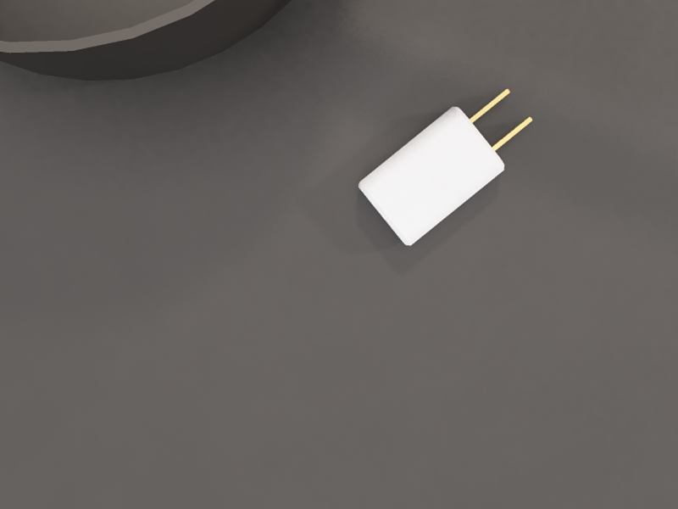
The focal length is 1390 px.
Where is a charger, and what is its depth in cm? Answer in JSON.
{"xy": [435, 173], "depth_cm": 48.5}
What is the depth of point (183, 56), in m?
0.470
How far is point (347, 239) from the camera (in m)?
0.504
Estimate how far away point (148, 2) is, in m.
0.497
